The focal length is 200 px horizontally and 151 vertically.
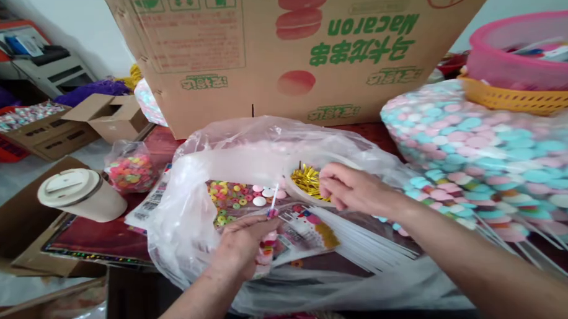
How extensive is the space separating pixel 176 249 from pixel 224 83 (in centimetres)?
44.0

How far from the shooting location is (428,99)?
1.827 feet

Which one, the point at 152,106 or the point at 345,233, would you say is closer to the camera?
the point at 345,233

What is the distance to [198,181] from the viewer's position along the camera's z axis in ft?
0.79

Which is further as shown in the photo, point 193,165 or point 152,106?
point 152,106

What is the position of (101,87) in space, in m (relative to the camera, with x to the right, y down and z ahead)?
(-1.652, -0.871, 1.420)

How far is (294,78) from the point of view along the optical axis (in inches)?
18.88

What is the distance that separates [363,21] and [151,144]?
648 mm

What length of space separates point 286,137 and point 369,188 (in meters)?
0.26

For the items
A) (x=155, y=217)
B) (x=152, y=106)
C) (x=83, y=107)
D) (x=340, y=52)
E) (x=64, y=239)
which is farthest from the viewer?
(x=83, y=107)

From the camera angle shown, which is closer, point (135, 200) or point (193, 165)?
point (193, 165)

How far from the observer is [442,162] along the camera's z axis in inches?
19.19

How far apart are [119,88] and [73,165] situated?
138.4cm

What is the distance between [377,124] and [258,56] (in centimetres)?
50.2

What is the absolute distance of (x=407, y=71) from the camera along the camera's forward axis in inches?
22.19

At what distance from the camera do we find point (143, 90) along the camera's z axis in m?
0.52

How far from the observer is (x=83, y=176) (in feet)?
0.87

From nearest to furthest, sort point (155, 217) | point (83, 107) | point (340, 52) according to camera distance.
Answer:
point (155, 217) → point (340, 52) → point (83, 107)

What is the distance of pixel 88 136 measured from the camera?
1.25 m

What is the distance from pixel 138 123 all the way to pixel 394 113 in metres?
1.39

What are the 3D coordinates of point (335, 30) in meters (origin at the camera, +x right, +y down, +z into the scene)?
(0.101, -0.350, 0.412)

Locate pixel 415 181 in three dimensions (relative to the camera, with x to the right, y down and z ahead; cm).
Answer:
(25.3, 5.7, 47.2)

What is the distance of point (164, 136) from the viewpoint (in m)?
0.57
